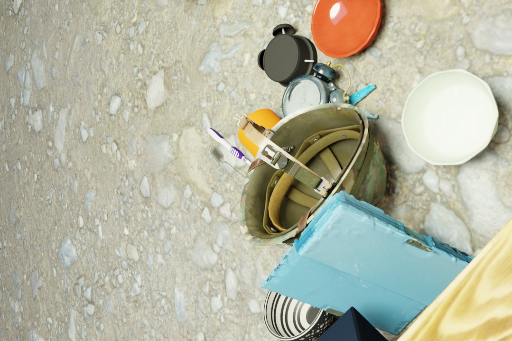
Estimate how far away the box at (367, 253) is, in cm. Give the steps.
Endpoints: (300, 234), (432, 302)
True size ≈ 18.4 cm
Size in the image = √((432 - 300)² + (302 - 234)²) = 148 px
Focal length ≈ 440 px
Distance from the camera = focal length · true size / size in the image = 440 · 18.4 / 148 = 54.7 cm
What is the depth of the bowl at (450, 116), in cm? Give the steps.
Endpoints: (401, 116), (498, 116)
True size ≈ 12.2 cm
Size in the image = 498 - 401 = 97 px
Distance from the camera = focal length · true size / size in the image = 440 · 12.2 / 97 = 55.3 cm
